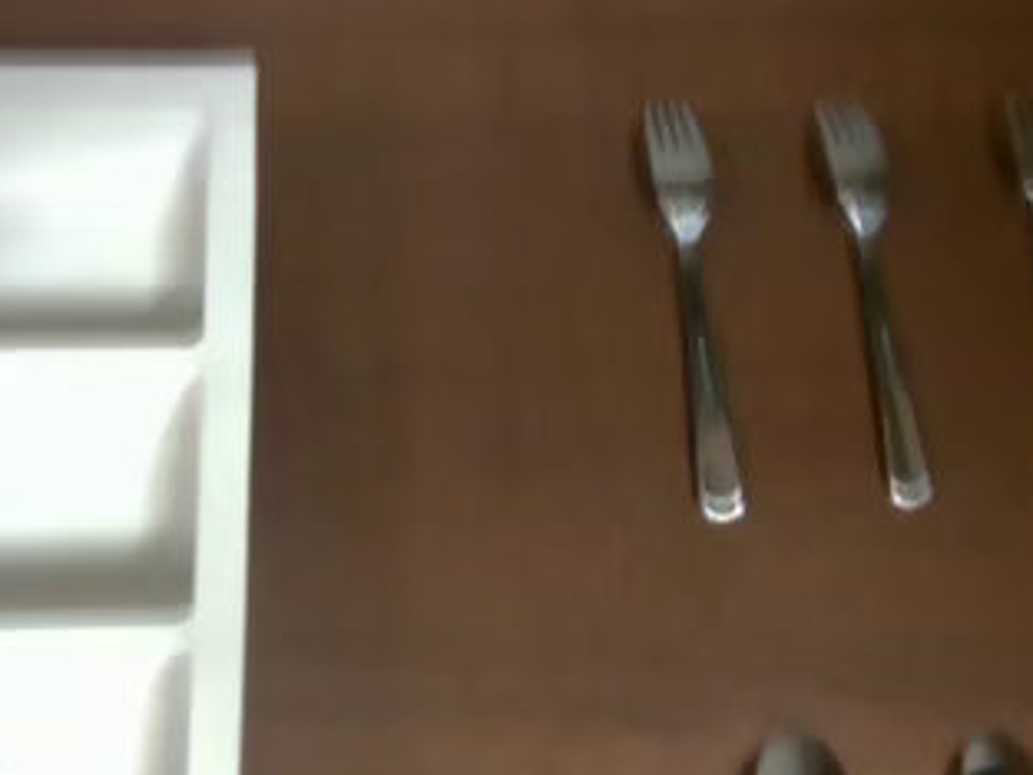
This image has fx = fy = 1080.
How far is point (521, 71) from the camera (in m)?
0.493
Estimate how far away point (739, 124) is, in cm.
49.4
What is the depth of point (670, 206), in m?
0.477
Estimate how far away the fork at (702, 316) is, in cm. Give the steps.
Physical size ≈ 19.1 cm
Endpoints: (670, 104), (733, 517)
Size in the image = √((733 - 670)² + (517 - 104)²) = 418 px
Depth = focal length · physical size / size in the image = 1080 · 19.1 / 418 = 49.3 cm
